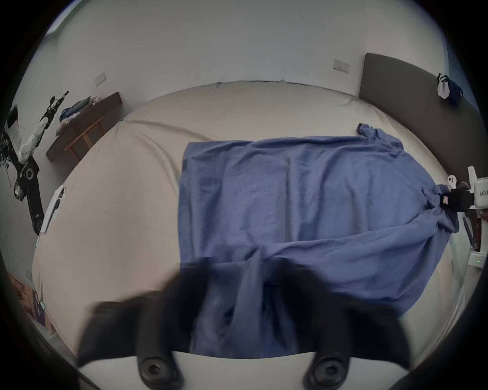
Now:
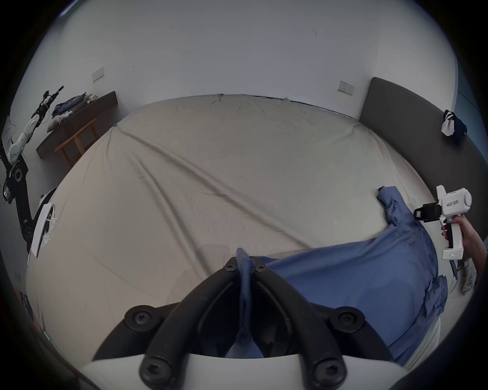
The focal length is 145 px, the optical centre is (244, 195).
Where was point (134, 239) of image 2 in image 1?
[134, 184]
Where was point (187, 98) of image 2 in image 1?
[187, 90]
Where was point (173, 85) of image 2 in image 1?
[173, 79]
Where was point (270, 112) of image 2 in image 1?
[265, 90]
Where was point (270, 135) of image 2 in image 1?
[263, 104]
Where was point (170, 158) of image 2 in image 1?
[171, 127]
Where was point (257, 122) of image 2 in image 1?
[251, 97]
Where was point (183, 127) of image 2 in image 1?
[184, 108]
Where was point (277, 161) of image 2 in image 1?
[268, 118]
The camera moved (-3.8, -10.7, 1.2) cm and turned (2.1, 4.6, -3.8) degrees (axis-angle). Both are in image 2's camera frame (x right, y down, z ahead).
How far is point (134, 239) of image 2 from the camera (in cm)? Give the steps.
Match in image 1: (134, 184)
Lens distortion: too large to triangulate
Estimated depth ≈ 20.2 cm
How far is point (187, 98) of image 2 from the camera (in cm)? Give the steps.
Match in image 1: (187, 90)
Lens distortion: too large to triangulate
Estimated depth ≈ 84.7 cm
